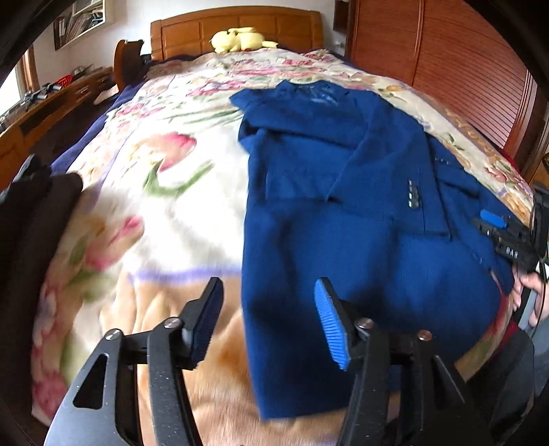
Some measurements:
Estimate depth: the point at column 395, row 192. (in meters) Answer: 0.188
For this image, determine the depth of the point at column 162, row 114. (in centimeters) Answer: 38.6
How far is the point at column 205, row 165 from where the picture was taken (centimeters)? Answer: 24.2
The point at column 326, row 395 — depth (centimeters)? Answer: 8.8
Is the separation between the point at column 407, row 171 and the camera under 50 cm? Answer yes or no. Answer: yes
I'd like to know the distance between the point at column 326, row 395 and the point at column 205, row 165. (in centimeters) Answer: 25.5
